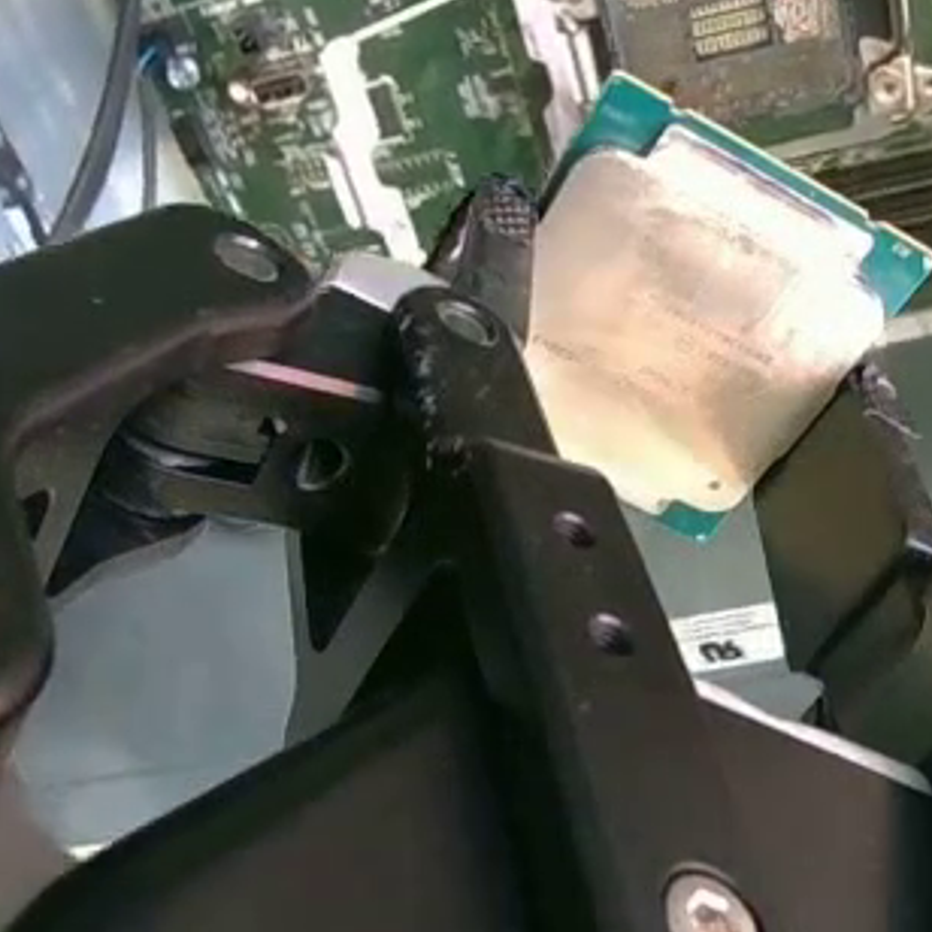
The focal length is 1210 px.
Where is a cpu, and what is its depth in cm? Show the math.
Pixel: (703, 337)
Opposite edges: (534, 233), (825, 401)
Size in the image = √((825 − 534)² + (401 − 233)²) = 336 px
True size ≈ 4.1 cm
Depth = focal length × true size ÷ size in the image = 1210 × 4.1 ÷ 336 = 14.8 cm
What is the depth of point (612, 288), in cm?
14.0
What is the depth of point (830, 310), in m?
0.141
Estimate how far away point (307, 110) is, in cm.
30.4
